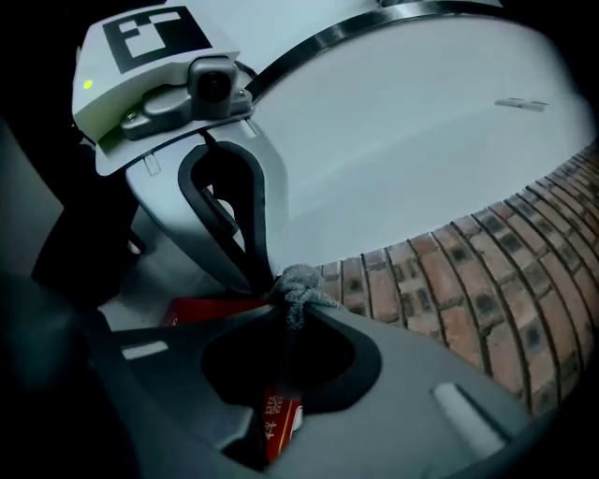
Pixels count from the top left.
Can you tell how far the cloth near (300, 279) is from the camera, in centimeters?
Roughly 9.9 centimeters

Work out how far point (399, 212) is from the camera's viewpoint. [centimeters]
Roughly 30.0 centimeters

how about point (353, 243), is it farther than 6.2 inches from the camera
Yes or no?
Yes

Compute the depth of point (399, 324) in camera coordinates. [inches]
Roughly 7.6 inches

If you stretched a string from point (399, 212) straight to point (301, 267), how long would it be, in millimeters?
Roughly 323 millimeters

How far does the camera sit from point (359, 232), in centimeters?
Roughly 35.3 centimeters

